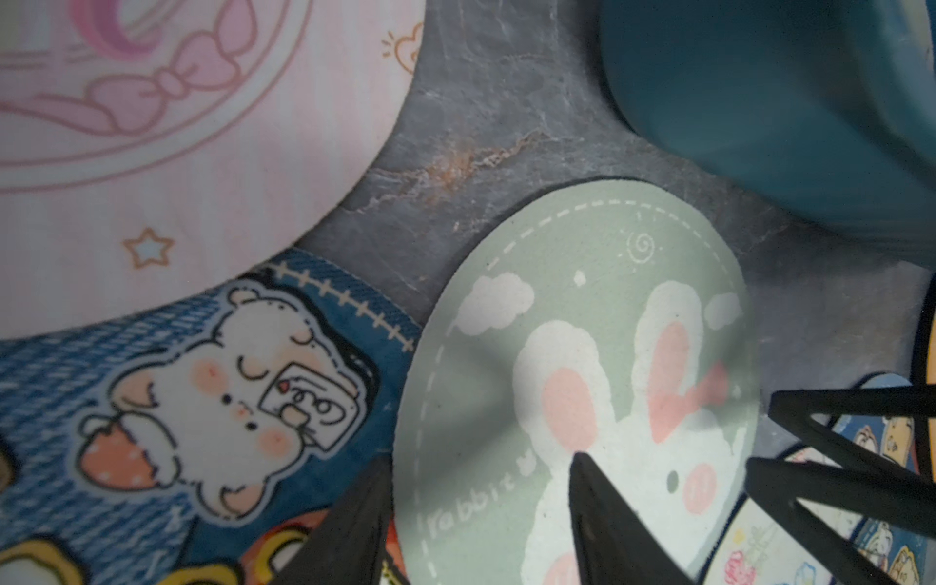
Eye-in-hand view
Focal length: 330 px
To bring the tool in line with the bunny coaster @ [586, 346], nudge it right.
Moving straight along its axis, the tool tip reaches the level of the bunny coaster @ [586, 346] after 1.6in.
